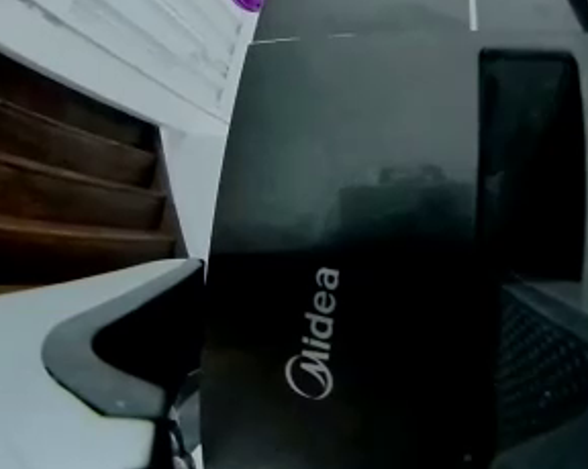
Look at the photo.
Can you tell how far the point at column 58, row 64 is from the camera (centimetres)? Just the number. 113.9
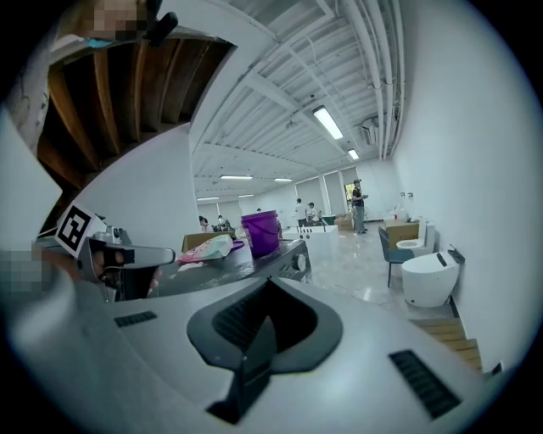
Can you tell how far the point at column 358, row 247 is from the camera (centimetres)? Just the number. 270.1
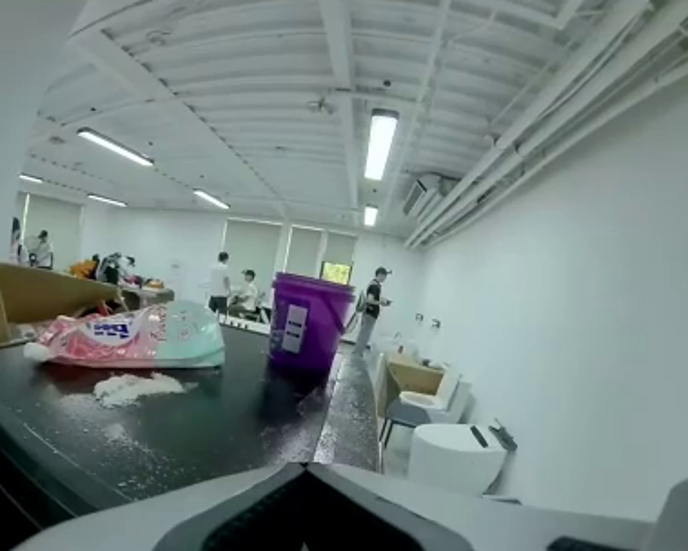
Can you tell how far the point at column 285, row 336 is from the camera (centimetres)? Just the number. 46.5
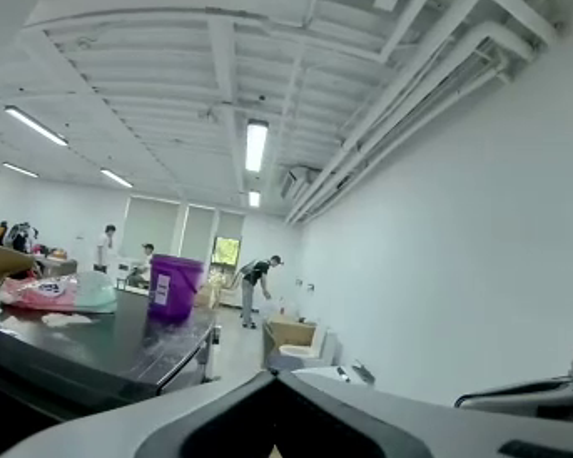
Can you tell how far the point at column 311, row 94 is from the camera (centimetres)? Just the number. 217.6
